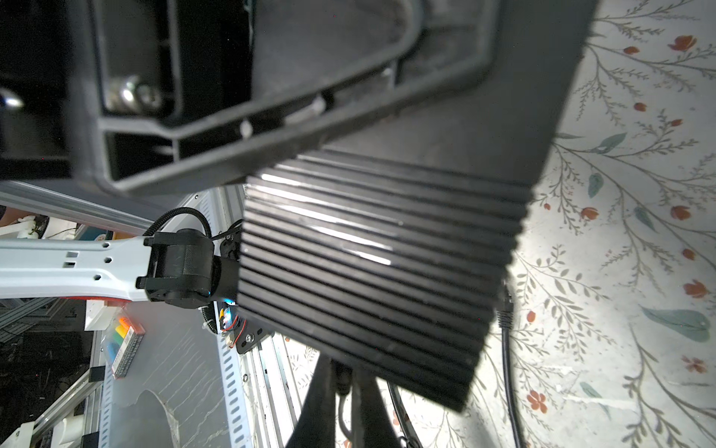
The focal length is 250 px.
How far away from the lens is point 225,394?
377 mm

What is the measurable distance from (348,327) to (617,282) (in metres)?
0.267

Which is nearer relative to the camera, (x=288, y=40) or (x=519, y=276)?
(x=288, y=40)

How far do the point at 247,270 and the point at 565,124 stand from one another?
0.333 meters

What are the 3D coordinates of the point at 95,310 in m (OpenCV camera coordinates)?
(-0.599, 0.207, 0.602)

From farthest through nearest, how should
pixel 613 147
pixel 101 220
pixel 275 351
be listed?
pixel 101 220 → pixel 275 351 → pixel 613 147

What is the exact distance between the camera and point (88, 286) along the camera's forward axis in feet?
0.878

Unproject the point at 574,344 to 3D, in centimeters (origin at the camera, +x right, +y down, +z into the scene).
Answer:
(19.1, 9.8, 20.9)

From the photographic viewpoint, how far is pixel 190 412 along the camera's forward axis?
40.0 cm

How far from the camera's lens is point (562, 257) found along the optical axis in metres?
0.229

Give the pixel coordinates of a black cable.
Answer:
[344,381]

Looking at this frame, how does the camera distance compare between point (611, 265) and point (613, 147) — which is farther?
point (613, 147)

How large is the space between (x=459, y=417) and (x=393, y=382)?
23.7cm

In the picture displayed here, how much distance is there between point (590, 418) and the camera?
19.2 cm

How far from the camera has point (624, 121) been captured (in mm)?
235

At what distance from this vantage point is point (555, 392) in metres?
0.206

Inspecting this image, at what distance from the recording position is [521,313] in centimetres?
23.2

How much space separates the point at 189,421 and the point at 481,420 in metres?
0.425
